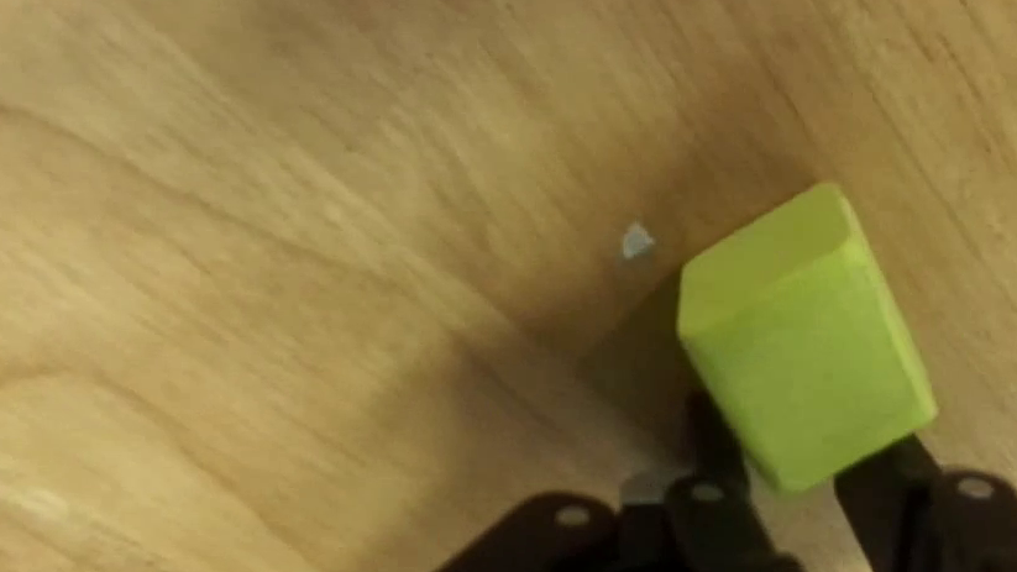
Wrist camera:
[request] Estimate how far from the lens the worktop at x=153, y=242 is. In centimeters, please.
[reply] In this image, the depth of the worktop at x=153, y=242 is roughly 14.6 cm.
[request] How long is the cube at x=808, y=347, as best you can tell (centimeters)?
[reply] The longest visible dimension of the cube at x=808, y=347 is 4.2 cm.
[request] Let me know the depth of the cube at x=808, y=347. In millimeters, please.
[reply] The z-distance from the camera to the cube at x=808, y=347 is 131 mm.
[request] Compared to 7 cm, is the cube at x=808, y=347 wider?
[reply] No.
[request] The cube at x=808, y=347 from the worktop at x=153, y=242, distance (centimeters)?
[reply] The 3D distance between the cube at x=808, y=347 and the worktop at x=153, y=242 comes to 10.5 cm.
